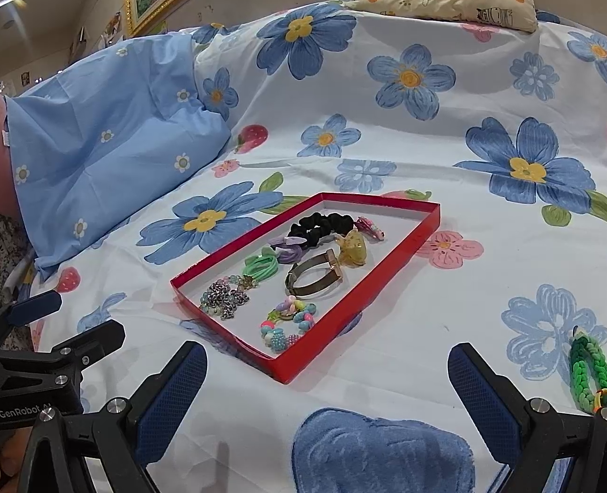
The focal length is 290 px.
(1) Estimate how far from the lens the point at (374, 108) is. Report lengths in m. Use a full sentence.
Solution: Along the camera's viewing axis, the point at (374, 108) is 0.556 m out.
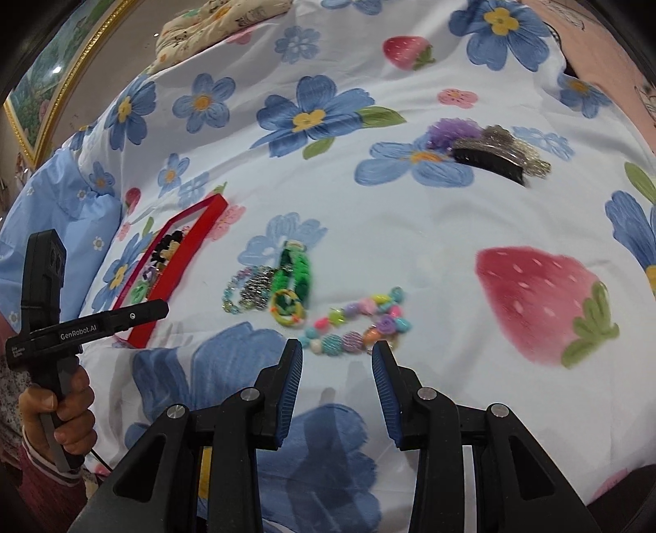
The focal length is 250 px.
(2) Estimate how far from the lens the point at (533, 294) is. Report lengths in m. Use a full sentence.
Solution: Along the camera's viewing axis, the point at (533, 294) is 0.125 m out.
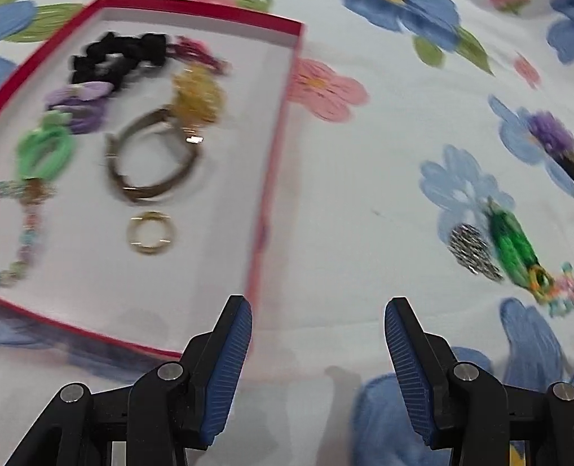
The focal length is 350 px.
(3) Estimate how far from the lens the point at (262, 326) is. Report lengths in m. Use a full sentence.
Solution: Along the camera's viewing axis, the point at (262, 326) is 0.166 m out.
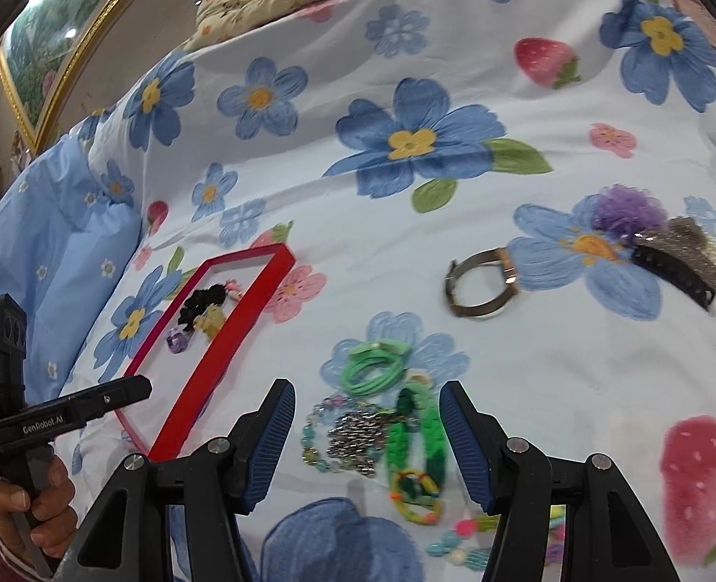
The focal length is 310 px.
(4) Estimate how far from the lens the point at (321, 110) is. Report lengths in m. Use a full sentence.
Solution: Along the camera's viewing axis, the point at (321, 110) is 0.472 m out.
